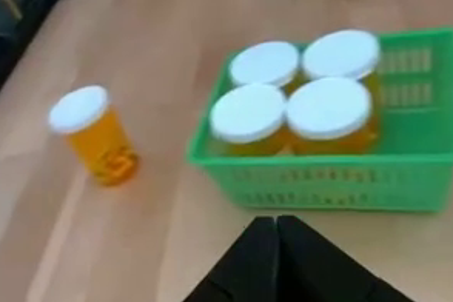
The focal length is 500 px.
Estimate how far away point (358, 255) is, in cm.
27.8
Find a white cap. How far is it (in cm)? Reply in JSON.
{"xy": [328, 107], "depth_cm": 27.1}
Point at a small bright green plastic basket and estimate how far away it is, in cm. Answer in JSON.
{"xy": [395, 179], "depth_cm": 26.0}
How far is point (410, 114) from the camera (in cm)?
34.1
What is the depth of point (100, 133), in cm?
35.2
